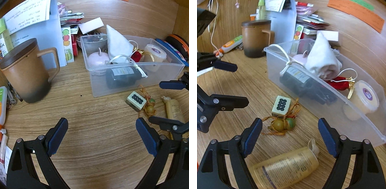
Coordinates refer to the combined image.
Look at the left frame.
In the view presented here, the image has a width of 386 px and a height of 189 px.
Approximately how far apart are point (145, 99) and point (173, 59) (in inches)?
6.86

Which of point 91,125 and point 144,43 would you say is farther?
point 144,43

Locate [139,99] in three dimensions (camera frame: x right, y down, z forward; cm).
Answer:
(8.4, 1.0, 15.0)

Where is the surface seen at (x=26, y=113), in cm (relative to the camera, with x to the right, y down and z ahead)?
(-15.0, 4.2, 15.2)

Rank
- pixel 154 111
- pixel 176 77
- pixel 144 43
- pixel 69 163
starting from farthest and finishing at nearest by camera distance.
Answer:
pixel 144 43
pixel 176 77
pixel 154 111
pixel 69 163

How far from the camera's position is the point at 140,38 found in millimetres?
226

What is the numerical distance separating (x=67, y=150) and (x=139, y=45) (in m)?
0.352

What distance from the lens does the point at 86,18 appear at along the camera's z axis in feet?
0.778

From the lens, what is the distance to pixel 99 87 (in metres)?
0.153

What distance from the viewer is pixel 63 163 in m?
0.102

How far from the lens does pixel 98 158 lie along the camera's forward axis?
10.9 centimetres

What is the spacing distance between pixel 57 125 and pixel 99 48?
17.1 cm

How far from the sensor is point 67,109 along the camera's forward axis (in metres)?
0.160

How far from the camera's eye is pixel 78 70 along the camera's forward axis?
9.01 inches

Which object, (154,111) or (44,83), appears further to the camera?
(44,83)

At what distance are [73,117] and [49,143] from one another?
86 millimetres

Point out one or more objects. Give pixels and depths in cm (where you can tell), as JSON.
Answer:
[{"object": "orange-black case", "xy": [179, 43]}, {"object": "brown lidded mug", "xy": [26, 72], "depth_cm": 11.4}, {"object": "clear plastic bin", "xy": [167, 72]}, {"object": "dark bottle", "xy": [124, 76], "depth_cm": 14.3}, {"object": "white drawstring pouch", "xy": [118, 45], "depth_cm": 15.7}, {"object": "mahjong tile", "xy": [136, 101], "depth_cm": 14.8}]

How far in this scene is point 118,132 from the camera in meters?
0.133
